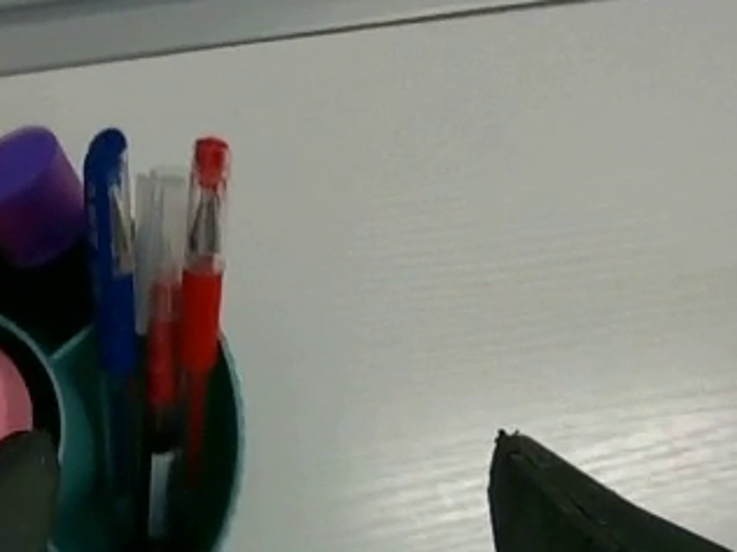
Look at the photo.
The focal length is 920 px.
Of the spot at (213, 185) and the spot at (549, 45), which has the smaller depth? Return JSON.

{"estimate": "spot at (213, 185)"}

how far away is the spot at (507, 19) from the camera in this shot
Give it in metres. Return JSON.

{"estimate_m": 0.394}

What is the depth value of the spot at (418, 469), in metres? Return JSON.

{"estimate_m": 0.341}

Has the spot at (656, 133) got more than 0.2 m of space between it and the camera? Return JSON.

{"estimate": true}

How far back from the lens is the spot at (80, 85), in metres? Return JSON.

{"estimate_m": 0.353}

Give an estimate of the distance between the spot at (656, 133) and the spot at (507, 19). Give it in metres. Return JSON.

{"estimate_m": 0.078}

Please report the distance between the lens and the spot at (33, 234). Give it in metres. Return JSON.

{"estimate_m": 0.222}

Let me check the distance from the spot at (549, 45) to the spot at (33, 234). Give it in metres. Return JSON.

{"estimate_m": 0.249}

